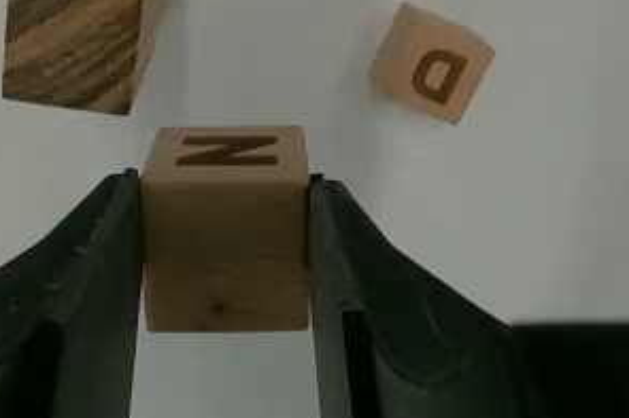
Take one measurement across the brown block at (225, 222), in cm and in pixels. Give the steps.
Real size ≈ 3.8 cm
Endpoints: (225, 128), (225, 329)
Size in the image = 329 - 128 = 201 px
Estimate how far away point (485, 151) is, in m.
0.323
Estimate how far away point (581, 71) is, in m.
0.314
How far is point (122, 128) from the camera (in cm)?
31.7
